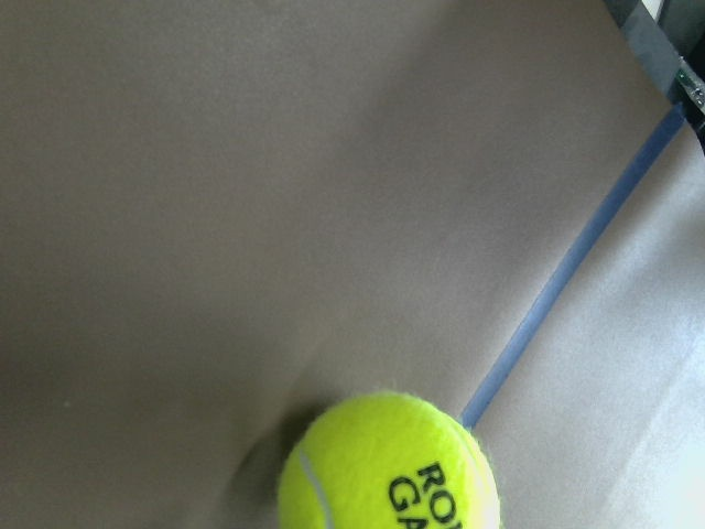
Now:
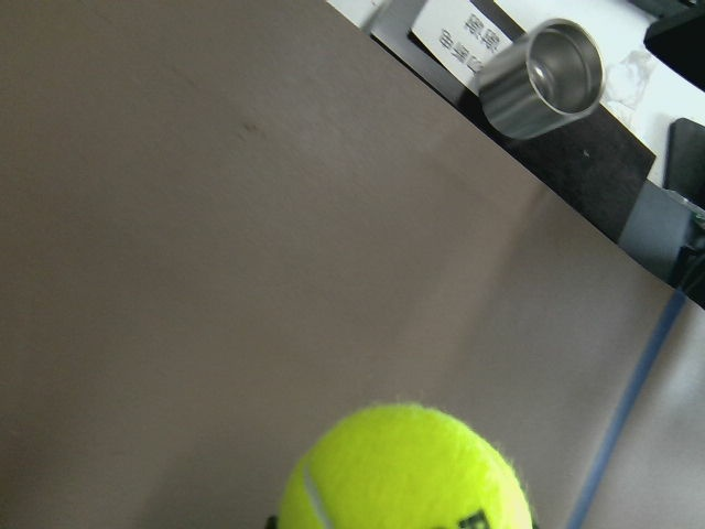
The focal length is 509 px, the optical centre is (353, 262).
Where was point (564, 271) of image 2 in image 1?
[540, 38]
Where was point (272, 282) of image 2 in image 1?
out of view
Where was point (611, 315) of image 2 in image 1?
[589, 124]
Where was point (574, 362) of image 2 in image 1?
[530, 175]
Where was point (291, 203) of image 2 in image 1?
out of view
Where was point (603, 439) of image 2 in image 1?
[547, 289]
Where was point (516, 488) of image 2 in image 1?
moved
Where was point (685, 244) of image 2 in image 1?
[674, 90]
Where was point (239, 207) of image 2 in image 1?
out of view
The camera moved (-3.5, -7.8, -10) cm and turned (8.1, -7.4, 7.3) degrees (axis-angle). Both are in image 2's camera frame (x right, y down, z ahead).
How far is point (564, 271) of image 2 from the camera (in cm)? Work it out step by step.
In image 1: (540, 38)
Lens distortion: small
Corrected for the turn = (540, 38) rotated by (-8.1, 7.4, -7.3) degrees = (580, 84)
Shift in y = 84 - 271 = -187 px
Pixels from centre = 84 - 262 = -178 px
Depth = (focal length × move down - pixels from centre × move ahead) / shift = (509 × (-7.8) - (-178) × (-10)) / (-187) = (-3970.2 - 1780) / (-187) = -5750.2 / (-187) = 30.7 cm
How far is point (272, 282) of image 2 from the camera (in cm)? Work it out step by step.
In image 1: out of view, so can't triangulate
Depth by eye ≈ 24.8 cm
